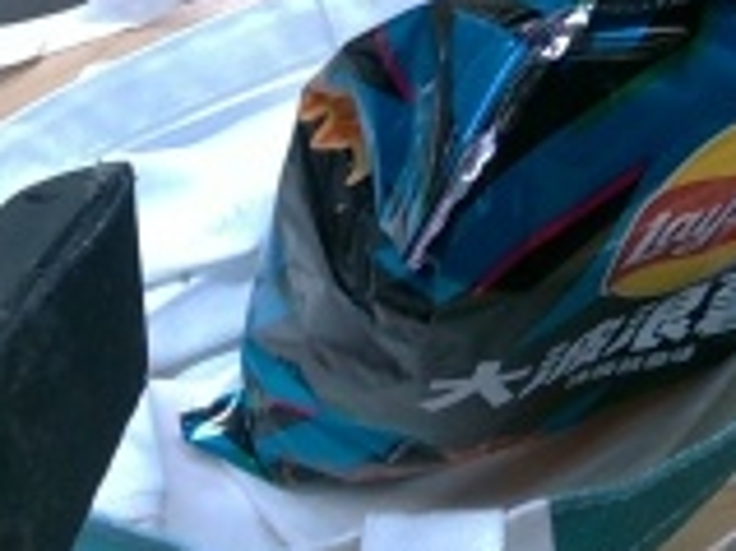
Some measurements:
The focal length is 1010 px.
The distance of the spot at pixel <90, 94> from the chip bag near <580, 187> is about 21.9 centimeters.
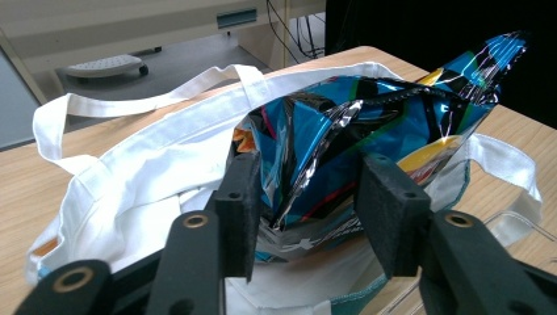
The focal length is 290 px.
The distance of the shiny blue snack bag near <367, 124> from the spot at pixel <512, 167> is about 16.8 centimeters.
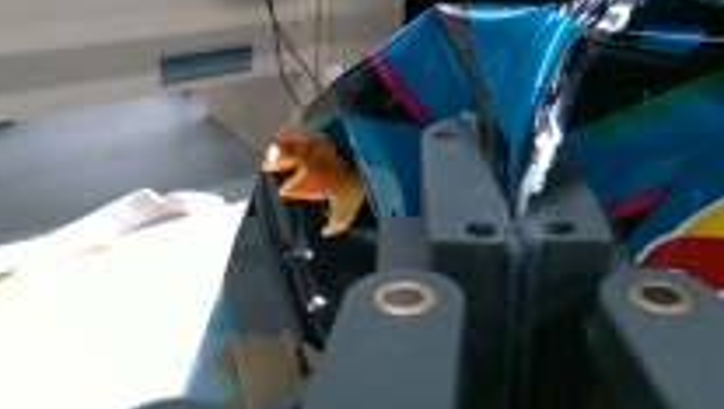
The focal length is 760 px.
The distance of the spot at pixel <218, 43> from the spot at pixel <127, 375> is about 130.0 centimeters.
